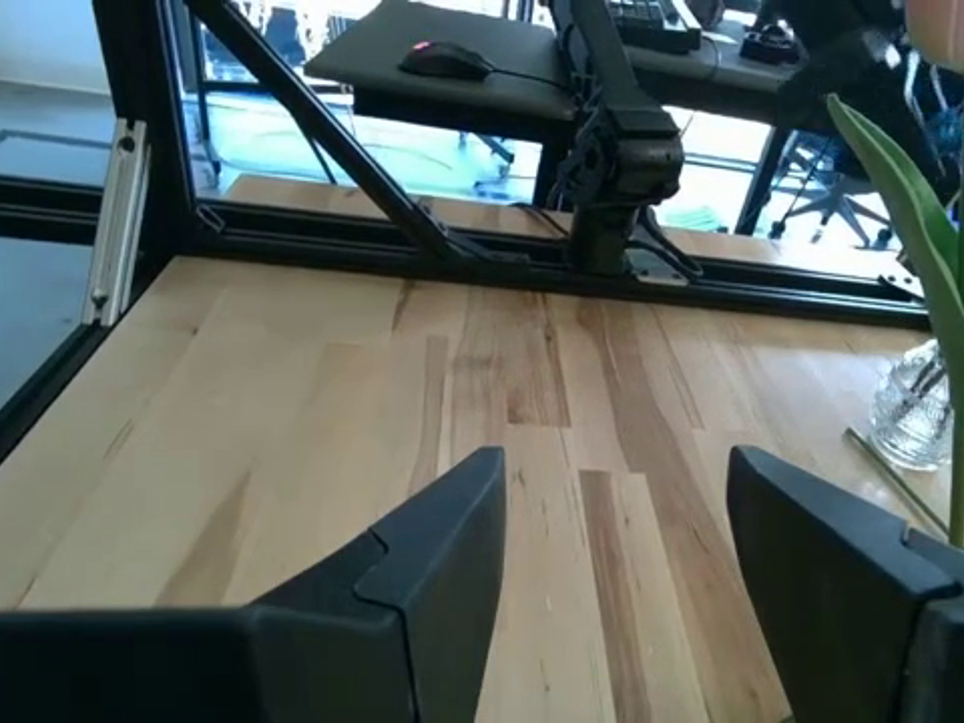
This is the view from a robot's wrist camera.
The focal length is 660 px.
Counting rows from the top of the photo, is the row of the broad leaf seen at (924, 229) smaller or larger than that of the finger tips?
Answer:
The row number is smaller for the broad leaf seen at (924, 229).
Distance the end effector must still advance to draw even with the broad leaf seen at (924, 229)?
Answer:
Something like 8.0 centimetres.
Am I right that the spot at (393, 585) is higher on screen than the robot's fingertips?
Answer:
No.
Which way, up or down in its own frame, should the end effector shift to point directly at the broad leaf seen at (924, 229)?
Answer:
Move up.
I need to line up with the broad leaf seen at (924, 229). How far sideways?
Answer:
Looks like 8.5 centimetres to the right.
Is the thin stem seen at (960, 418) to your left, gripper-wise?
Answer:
no
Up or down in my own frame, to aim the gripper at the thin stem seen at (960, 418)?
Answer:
It's down in the gripper's frame.
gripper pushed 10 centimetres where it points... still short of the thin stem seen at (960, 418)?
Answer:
no
